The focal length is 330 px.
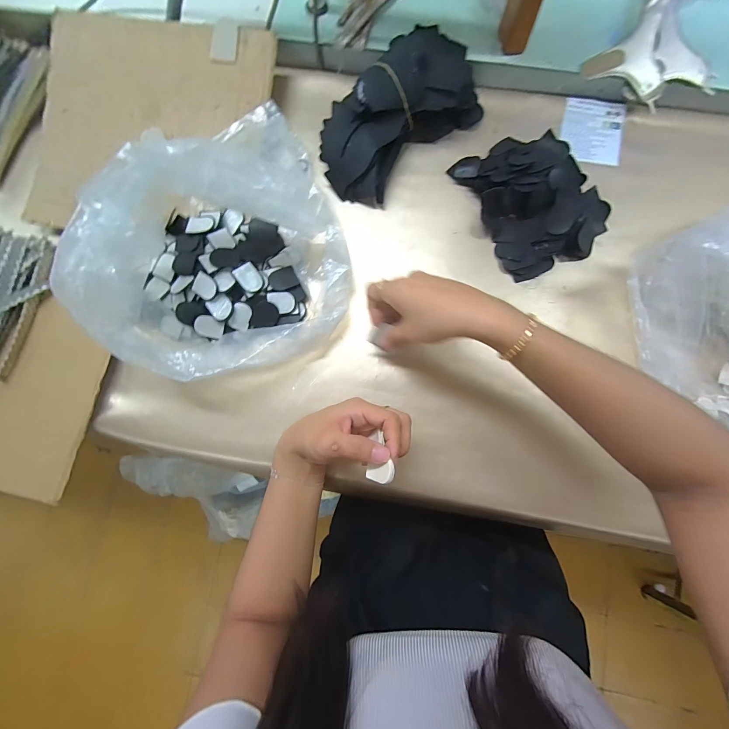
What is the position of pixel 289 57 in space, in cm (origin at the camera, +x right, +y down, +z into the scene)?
(-9.9, -40.6, 43.1)

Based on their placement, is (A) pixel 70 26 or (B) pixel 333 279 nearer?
(B) pixel 333 279

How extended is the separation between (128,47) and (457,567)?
768 mm

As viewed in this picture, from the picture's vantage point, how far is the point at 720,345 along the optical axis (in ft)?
1.137

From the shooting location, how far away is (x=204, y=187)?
299mm

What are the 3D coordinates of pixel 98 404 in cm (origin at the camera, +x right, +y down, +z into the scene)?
(-31.3, 4.8, 38.4)

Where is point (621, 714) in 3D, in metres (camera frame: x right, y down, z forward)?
(0.649, 0.885, 0.822)

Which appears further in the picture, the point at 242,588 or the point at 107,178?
the point at 242,588

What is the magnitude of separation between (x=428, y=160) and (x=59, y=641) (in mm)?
1989

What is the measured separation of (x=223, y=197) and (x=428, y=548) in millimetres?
464

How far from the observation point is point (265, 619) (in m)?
0.319

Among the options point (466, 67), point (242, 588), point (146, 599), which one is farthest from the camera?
point (146, 599)

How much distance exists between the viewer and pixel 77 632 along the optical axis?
124.8 centimetres

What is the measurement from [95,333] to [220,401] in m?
0.141

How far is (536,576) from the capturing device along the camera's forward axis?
16.04 inches

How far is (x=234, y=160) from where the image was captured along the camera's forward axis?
0.973 ft

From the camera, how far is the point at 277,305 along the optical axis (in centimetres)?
38.0

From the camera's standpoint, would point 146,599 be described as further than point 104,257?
Yes

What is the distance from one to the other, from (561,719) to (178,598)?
1659 millimetres

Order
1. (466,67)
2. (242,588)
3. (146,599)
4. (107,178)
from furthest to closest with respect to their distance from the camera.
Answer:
(146,599)
(466,67)
(242,588)
(107,178)

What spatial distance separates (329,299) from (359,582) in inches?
13.84

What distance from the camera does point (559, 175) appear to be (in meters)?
0.368

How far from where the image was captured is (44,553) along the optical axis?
115.5cm
